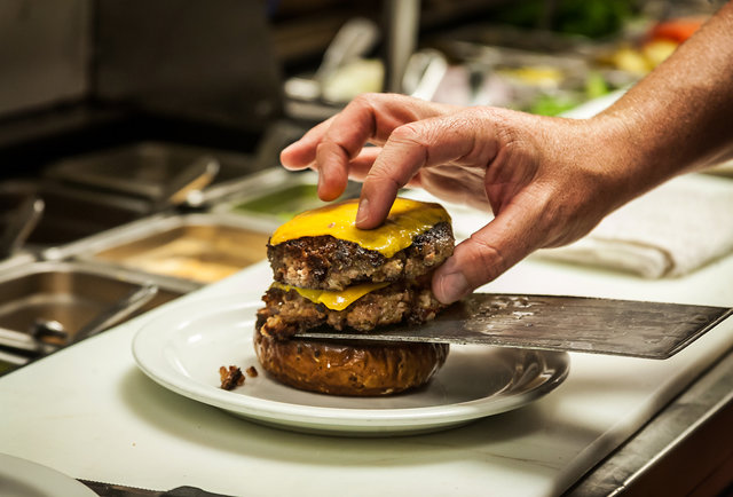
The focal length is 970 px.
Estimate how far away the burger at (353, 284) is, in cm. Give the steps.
Opposite edges: (254, 347), (449, 347)
Actual size ≈ 25.7 cm
Apparent size = 449 − 254 = 195 px
Distance from the camera = focal length × actual size ÷ apparent size = 970 × 25.7 ÷ 195 = 127.8 cm
